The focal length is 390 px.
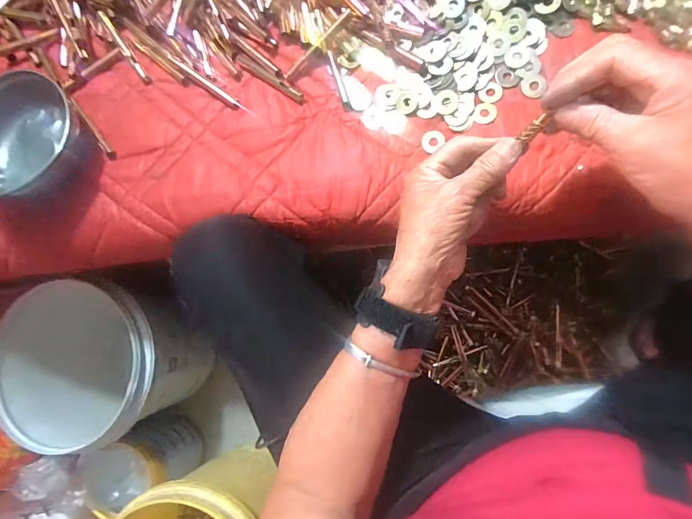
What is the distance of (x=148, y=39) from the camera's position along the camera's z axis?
1.424ft

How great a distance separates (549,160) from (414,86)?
0.473 ft

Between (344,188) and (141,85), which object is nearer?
(344,188)

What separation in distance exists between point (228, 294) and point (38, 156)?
0.29 metres

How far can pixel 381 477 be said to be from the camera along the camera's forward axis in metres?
0.33

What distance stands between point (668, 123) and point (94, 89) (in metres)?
0.53

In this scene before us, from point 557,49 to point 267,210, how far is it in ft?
1.03

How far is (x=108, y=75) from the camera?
0.44 metres

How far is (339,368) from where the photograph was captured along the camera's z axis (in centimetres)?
30.6

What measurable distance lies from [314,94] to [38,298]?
0.62 meters

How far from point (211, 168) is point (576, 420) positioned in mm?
413

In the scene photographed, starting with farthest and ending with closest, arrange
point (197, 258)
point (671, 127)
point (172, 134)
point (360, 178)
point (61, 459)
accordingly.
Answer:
point (61, 459), point (172, 134), point (360, 178), point (197, 258), point (671, 127)

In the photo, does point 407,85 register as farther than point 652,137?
Yes

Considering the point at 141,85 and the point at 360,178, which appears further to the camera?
the point at 141,85

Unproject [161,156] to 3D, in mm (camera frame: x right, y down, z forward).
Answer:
(-196, -110, 416)

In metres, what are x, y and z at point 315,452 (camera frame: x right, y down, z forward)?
(-0.023, 0.144, 0.292)

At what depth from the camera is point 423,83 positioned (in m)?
0.38

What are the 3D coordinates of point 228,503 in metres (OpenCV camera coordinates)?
(-0.182, 0.377, 0.608)

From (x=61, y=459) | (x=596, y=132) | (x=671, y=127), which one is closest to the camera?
(x=671, y=127)

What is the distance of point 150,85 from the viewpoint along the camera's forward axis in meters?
0.43

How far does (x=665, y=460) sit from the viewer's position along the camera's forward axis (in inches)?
11.49

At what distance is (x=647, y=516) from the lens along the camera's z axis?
0.779 ft

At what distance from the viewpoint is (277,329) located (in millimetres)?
392
